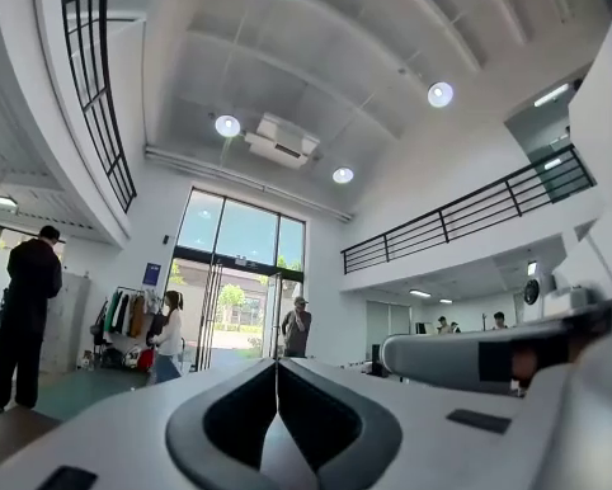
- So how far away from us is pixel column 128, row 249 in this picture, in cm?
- Roughly 277 cm.
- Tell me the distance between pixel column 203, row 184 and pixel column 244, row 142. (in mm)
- Around 1480 mm, point to point.
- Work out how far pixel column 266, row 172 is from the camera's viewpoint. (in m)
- Pixel column 266, row 172 sits about 5.11 m away.
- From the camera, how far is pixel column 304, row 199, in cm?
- About 541 cm.
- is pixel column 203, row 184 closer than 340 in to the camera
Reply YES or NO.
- YES.
